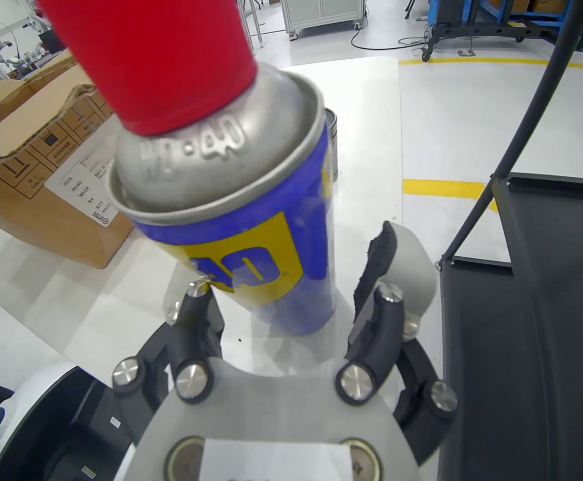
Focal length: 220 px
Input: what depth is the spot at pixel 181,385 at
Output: 0.2 ft.
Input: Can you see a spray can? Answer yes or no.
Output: yes
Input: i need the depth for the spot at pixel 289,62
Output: Depth: 7.5 ft.
